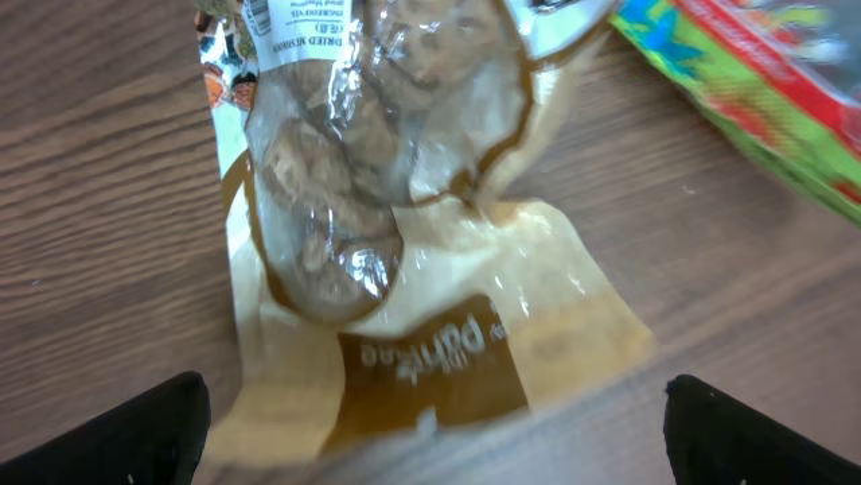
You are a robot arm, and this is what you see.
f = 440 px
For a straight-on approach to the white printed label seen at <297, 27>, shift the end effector two inches to the left and three inches up.
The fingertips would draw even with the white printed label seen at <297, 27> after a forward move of three inches.
